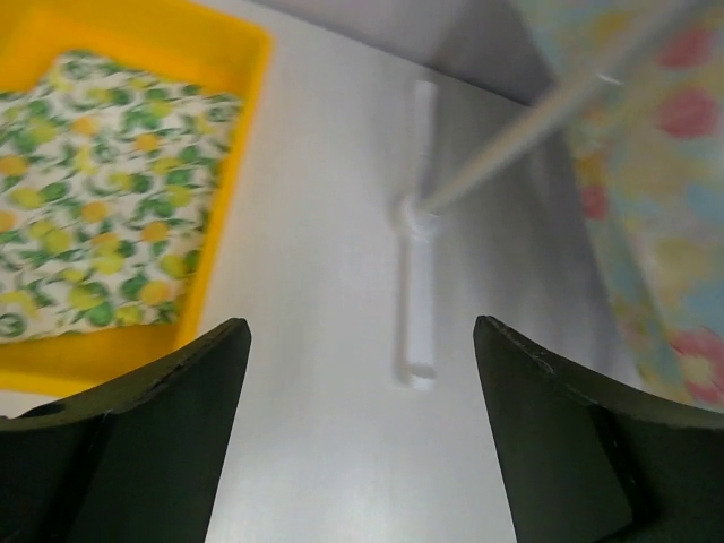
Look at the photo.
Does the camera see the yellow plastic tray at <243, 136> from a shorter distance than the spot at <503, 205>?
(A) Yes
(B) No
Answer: A
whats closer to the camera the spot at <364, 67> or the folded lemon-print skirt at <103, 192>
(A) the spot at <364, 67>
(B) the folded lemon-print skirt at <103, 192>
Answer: B
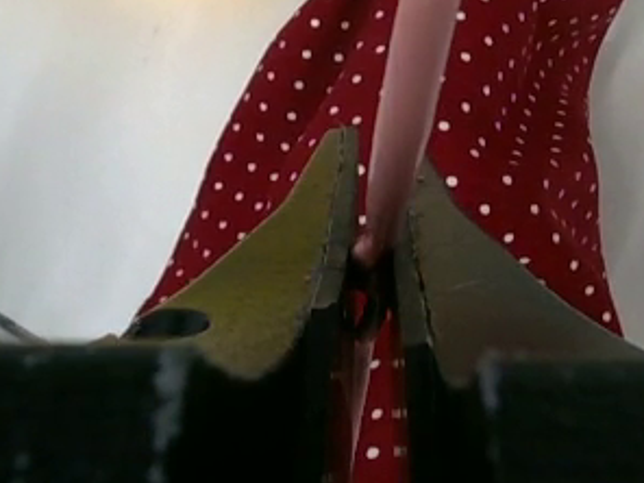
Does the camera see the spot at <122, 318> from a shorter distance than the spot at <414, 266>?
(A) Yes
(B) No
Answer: B
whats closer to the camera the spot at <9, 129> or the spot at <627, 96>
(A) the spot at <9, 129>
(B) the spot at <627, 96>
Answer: B
